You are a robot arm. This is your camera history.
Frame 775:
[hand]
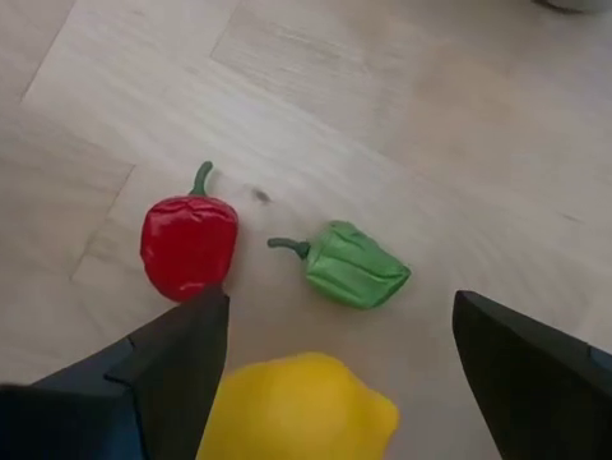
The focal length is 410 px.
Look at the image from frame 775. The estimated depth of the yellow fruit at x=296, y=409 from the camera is 11.0 centimetres.
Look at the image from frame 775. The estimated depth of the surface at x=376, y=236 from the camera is 15.0 centimetres.
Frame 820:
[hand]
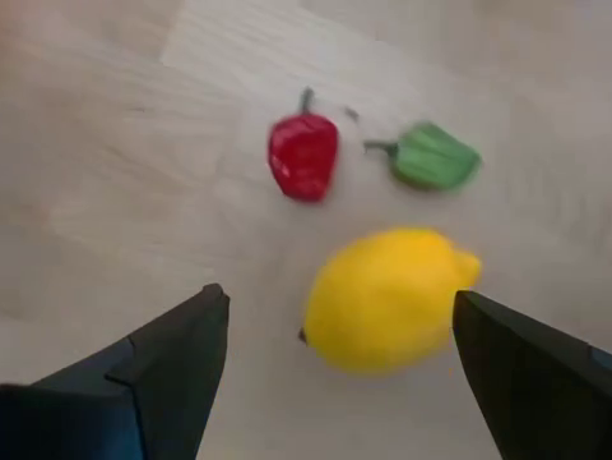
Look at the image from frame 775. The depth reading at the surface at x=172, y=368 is 6.9 centimetres.
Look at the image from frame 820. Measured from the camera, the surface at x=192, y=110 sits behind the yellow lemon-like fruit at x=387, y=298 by 4.7 centimetres.
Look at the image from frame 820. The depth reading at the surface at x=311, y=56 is 18.4 centimetres.
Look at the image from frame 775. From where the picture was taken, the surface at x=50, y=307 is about 14.7 centimetres away.
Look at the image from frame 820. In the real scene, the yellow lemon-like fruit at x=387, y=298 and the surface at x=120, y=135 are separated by 14.3 centimetres, point to point.
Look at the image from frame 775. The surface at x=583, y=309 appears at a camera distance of 15.0 centimetres.
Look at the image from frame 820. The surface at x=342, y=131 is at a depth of 18.5 centimetres.
